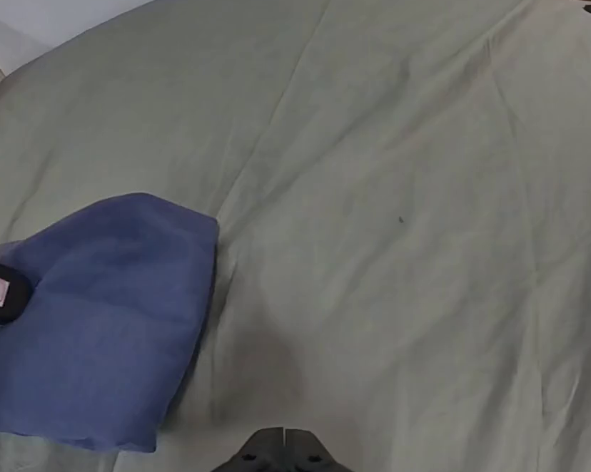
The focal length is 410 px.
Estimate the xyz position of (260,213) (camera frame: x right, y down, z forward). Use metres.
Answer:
(-0.026, -0.017, 0.298)

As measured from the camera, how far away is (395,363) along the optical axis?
204mm

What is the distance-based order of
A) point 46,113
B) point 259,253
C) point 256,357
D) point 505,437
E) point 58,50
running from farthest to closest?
point 58,50 → point 46,113 → point 259,253 → point 256,357 → point 505,437

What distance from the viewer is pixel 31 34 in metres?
1.063

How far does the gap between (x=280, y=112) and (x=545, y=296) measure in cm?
28.3

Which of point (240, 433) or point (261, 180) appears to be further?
point (261, 180)

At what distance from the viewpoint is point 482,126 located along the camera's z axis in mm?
306

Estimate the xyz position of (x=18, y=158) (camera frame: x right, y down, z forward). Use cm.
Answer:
(-42.1, -12.6, 52.1)

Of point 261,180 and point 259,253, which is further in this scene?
point 261,180

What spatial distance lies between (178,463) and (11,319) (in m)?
0.139

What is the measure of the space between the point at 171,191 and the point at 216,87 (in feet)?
0.593

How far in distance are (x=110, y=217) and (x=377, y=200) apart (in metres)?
0.181

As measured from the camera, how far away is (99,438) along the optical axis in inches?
6.99

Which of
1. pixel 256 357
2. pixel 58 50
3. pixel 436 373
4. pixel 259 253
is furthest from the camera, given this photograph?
pixel 58 50

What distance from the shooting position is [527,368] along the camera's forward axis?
18.2 cm

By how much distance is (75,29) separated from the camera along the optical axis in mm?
1075

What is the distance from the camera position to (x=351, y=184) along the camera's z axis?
29.5 cm

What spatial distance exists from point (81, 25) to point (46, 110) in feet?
2.175

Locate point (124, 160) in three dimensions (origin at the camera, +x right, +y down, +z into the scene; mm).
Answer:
(-182, -83, 406)

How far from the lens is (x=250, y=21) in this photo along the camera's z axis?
0.602 m

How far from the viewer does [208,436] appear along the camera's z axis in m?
0.200

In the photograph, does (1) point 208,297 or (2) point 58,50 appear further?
(2) point 58,50

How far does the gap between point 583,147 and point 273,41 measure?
15.84 inches
